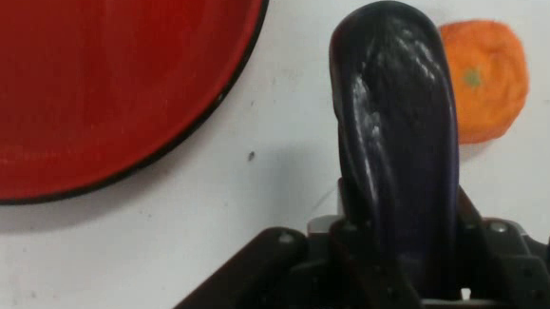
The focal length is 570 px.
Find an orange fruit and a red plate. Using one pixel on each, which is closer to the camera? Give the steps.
Orange fruit: pixel (486, 80), depth ≈ 25.9 cm
Red plate: pixel (113, 30), depth ≈ 30.2 cm
Compare the depths: 25.9 < 30.2
Answer: orange fruit
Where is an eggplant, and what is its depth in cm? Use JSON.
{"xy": [399, 136], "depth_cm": 15.0}
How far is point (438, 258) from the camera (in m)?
0.15
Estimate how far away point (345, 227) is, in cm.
13.6
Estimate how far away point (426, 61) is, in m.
0.15
